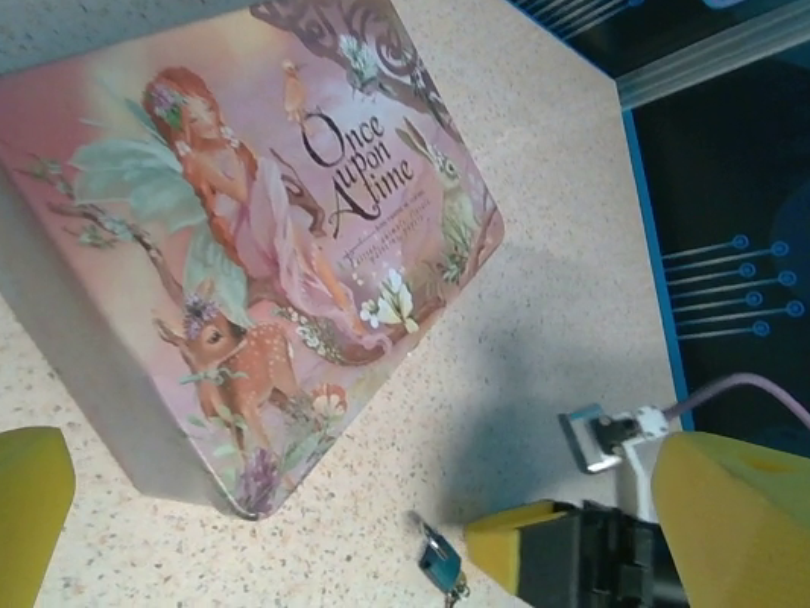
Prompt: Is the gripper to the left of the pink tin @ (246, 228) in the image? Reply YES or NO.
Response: NO.

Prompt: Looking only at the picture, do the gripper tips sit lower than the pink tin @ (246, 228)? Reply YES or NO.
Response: YES.

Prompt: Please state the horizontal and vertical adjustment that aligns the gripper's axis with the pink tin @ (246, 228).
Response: Left: 4.7 cm / down: 3.1 cm.

